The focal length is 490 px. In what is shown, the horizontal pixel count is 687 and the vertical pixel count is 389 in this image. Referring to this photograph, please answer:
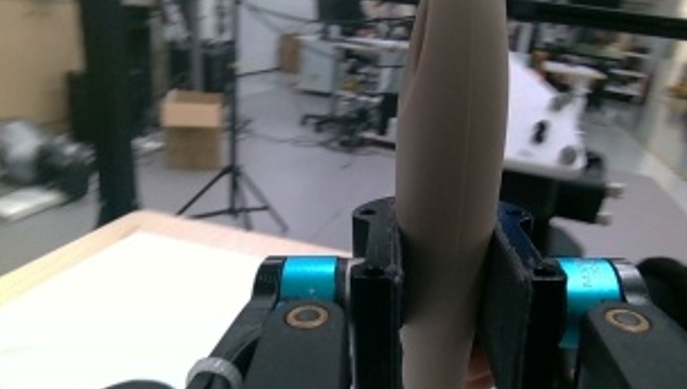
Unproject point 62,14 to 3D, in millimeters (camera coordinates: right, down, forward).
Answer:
(-1581, -1014, 2972)

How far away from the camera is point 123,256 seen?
0.602 metres

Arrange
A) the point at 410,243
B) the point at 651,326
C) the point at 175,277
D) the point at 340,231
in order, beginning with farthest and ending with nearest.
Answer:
the point at 340,231, the point at 175,277, the point at 410,243, the point at 651,326

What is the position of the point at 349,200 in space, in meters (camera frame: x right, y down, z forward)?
(0.038, 0.032, 2.644)

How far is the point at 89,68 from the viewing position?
125.4 centimetres

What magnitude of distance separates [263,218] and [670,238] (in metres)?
2.294

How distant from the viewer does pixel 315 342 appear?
65 mm

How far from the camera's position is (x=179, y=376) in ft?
1.375

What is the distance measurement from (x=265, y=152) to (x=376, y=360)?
3.250 meters

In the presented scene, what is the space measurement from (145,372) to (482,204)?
0.397 metres

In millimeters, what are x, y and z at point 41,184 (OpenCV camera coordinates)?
(-1327, -42, 2298)

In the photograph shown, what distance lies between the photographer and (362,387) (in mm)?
81

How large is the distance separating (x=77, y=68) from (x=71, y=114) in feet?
0.894

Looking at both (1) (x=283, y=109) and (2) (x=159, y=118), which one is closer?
(2) (x=159, y=118)

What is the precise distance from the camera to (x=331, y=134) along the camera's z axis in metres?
3.834

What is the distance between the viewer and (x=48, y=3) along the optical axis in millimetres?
2881

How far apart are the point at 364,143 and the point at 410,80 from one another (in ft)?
12.090

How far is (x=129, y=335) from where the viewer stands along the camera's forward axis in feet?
1.528

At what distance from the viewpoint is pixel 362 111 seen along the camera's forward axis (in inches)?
151.13

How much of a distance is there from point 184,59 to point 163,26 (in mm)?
240

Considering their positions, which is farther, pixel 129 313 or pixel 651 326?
pixel 129 313

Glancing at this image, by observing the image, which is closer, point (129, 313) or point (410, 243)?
point (410, 243)

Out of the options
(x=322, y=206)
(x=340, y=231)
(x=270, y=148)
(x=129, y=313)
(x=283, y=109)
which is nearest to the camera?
(x=129, y=313)
